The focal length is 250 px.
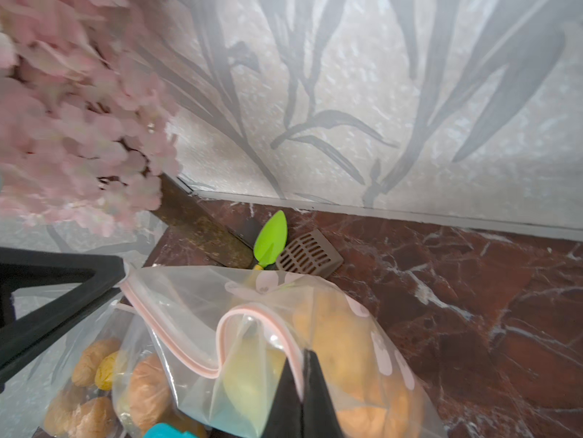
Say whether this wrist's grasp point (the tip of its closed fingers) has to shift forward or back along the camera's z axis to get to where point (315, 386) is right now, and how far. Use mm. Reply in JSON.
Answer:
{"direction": "back", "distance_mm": 22}

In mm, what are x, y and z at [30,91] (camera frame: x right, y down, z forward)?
(-220, -100, 215)

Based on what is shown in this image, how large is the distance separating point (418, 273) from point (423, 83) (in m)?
0.222

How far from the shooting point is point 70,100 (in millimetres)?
231

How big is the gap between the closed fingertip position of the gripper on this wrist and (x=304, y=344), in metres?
0.007

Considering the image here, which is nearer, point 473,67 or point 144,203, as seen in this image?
point 473,67

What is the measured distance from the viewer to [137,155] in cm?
27.1

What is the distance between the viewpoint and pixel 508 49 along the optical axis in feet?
0.637

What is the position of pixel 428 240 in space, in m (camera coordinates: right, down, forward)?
(0.199, 0.030, 0.350)

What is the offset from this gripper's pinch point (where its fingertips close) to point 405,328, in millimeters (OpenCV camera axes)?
(142, 79, 213)

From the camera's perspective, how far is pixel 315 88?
0.307 meters

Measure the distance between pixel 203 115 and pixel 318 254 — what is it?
31.0cm

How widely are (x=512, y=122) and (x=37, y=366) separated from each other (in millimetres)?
974

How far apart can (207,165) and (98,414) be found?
1.584 feet

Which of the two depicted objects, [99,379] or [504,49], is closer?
[504,49]

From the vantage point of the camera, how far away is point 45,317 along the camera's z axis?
138 millimetres

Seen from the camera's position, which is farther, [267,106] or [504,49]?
[267,106]

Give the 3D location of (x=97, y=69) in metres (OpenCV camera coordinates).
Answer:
(-0.184, -0.132, 0.240)

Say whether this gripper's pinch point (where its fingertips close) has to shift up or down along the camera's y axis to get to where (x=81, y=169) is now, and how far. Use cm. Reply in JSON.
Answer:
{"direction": "up", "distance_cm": 9.3}

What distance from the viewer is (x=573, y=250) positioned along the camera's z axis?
0.879 ft

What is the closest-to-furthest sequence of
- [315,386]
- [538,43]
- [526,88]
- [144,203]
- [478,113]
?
[315,386] → [538,43] → [526,88] → [478,113] → [144,203]

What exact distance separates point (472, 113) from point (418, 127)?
53 millimetres

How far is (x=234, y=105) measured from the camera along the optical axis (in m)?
0.395

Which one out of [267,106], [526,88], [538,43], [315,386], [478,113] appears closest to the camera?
[315,386]

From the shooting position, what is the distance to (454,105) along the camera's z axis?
0.247m

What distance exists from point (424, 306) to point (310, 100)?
0.954 ft

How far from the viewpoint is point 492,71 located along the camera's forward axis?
21.0 cm
